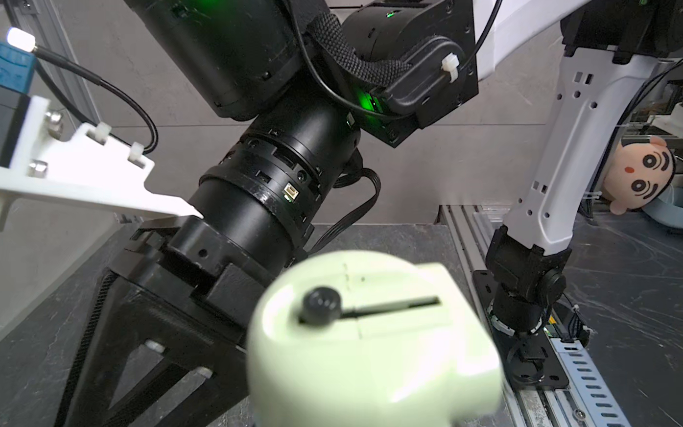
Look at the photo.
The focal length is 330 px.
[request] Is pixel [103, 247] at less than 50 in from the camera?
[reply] yes
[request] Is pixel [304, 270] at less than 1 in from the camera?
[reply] no
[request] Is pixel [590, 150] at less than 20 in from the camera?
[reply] yes
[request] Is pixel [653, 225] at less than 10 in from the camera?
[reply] no
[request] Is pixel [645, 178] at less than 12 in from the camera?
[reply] no
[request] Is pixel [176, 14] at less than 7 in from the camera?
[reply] yes
